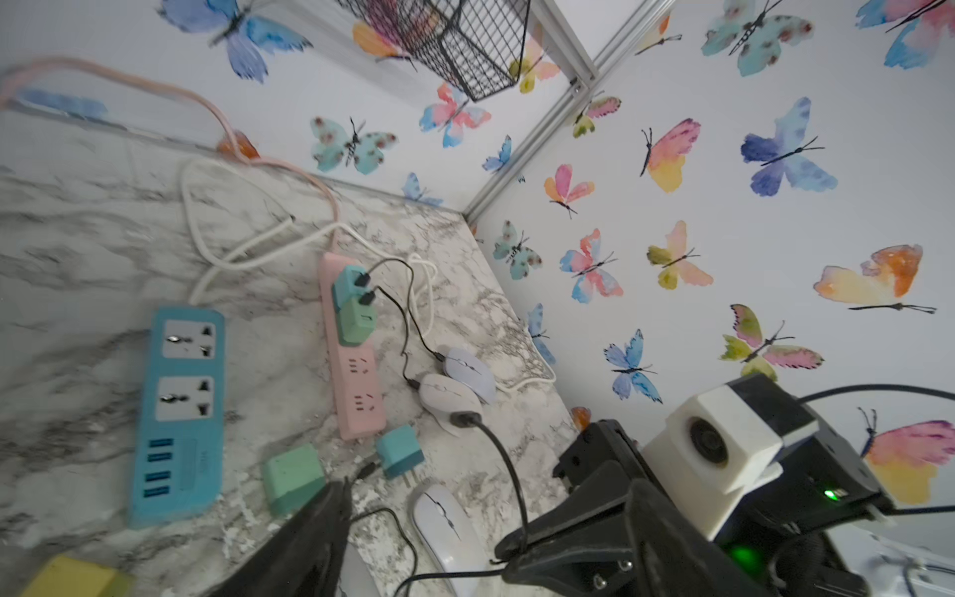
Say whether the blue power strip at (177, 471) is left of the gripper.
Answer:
Yes
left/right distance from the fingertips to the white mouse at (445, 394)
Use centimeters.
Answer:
It's 5.0 cm left.
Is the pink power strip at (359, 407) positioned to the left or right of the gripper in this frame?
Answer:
Should be left.
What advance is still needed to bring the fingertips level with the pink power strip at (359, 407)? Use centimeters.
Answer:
21.9 cm ahead.
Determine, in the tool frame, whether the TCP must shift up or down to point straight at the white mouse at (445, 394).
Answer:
Move down.
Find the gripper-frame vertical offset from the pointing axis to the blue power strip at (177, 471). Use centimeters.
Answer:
It's 12.3 cm down in the gripper's frame.
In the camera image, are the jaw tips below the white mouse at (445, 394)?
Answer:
Yes.
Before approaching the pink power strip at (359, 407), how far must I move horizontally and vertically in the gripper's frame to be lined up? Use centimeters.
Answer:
It's 13.4 cm left and 17.3 cm down.
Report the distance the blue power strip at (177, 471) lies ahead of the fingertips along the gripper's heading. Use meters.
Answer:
Around 0.103 m to go.
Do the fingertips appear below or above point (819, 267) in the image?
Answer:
The fingertips appear below point (819, 267) in the image.
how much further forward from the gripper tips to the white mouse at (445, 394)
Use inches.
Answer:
About 11.9 in, forward only.
